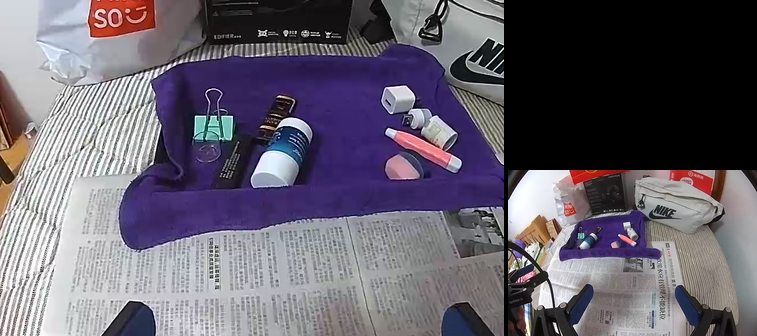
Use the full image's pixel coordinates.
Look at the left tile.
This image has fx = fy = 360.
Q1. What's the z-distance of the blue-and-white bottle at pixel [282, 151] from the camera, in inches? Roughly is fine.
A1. 12 inches.

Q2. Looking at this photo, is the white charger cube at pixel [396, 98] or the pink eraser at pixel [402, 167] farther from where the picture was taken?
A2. The white charger cube.

